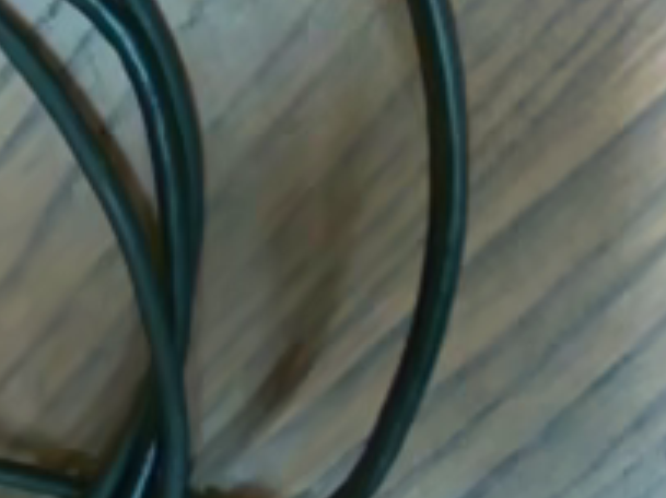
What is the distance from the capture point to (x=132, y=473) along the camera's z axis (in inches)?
6.41

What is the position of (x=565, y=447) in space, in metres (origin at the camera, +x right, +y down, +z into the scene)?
(0.036, 0.032, 0.173)

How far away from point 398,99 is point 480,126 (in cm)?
1.3

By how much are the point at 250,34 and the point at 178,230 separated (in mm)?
31

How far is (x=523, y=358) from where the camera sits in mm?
170

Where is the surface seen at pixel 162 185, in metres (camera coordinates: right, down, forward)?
(-0.026, -0.010, 0.160)

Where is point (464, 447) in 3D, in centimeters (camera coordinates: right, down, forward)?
(2.0, 3.2, 17.2)

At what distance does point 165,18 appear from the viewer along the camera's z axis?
0.516 ft

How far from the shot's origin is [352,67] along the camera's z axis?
16.0cm

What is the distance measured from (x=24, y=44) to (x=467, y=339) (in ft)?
0.27

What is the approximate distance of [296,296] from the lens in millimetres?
166

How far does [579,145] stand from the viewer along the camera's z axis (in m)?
0.16

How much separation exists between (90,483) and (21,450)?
0.01 m

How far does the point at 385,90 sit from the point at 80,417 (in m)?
0.07

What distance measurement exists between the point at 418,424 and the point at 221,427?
0.102ft

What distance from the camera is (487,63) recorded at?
0.16 meters

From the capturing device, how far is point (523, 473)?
0.569 ft

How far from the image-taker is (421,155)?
163 mm
